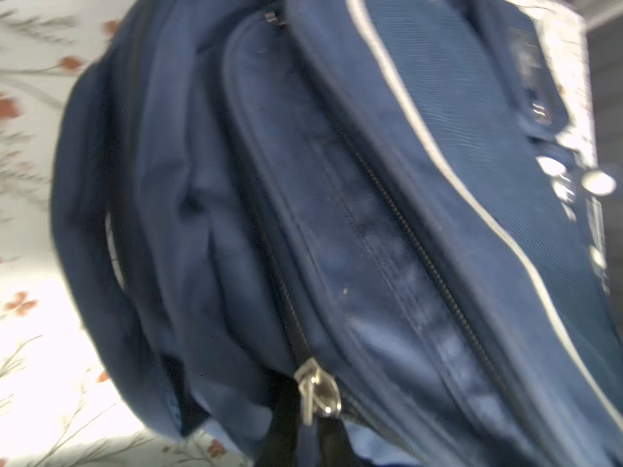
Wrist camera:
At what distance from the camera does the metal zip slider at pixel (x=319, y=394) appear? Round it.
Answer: Roughly 8 centimeters.
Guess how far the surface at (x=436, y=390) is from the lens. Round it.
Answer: 8 centimeters from the camera.
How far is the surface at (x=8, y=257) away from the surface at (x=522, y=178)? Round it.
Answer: About 28 centimeters, straight-line.
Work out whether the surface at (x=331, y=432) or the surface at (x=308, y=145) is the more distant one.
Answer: The surface at (x=308, y=145), by depth.
